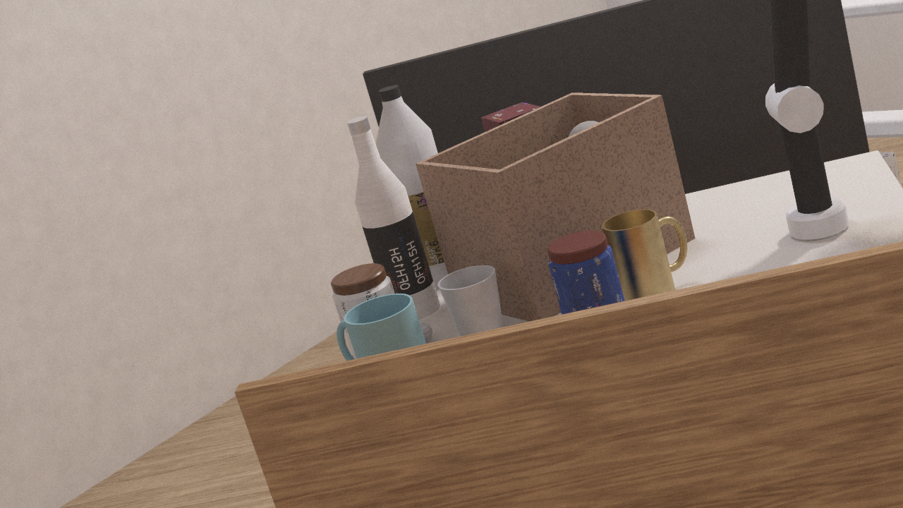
(1) Can you tell how far the mug near column 643, row 252 is from the camera?
Solution: Approximately 1.82 m
(2) Can you tell how far the spot at column 363, row 324 is from the camera?
Solution: Approximately 1.76 m
(3) Can you tell how far the cup near column 473, row 299 is from the camera?
Solution: Approximately 1.84 m
(4) Can you tell how far the jar near column 584, row 271 is from the camera?
Solution: Approximately 1.74 m
(5) Can you tell how far the bottle near column 391, row 223 is from the camera?
Solution: Approximately 2.00 m
(6) Can you tell how far the spot at column 392, row 331 is from the camera?
Solution: Approximately 1.77 m
